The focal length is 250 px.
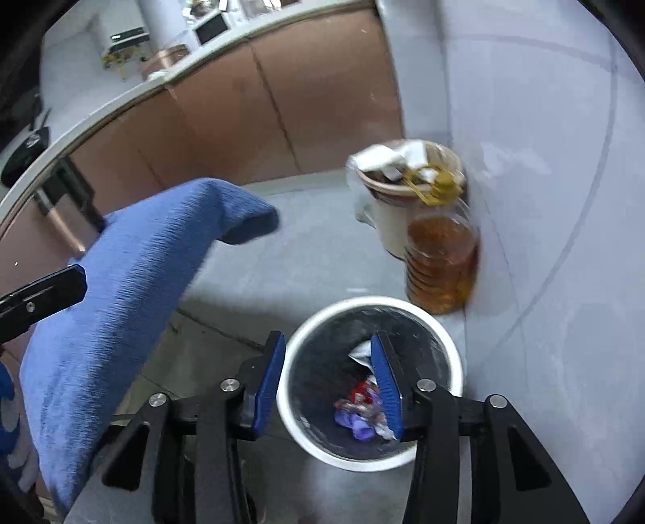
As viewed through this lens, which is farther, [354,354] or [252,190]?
[252,190]

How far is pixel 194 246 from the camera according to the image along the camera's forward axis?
29.8cm

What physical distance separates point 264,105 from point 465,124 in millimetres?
722

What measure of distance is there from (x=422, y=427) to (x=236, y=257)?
38.35 inches

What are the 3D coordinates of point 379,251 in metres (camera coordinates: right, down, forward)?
(0.165, -0.074, 0.775)

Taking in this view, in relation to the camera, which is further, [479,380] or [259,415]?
[479,380]

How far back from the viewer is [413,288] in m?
0.573

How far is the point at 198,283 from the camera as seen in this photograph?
916 millimetres

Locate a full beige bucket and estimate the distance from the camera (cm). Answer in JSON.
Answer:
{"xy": [387, 226], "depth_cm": 63.9}

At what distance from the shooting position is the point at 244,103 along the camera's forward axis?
76.6 cm

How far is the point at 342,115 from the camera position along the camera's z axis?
0.770m

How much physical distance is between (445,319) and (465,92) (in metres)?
0.545

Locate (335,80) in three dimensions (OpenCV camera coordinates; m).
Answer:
(0.026, -0.662, 0.658)

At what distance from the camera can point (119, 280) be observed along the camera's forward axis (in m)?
0.231

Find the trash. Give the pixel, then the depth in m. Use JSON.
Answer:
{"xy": [363, 411], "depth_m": 0.396}

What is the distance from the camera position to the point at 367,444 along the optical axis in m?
0.333

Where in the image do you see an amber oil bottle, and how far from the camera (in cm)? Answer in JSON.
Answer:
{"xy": [442, 266], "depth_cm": 45.7}

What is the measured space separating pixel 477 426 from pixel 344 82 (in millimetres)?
925

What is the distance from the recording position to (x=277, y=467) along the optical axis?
445 millimetres

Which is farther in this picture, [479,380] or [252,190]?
[252,190]
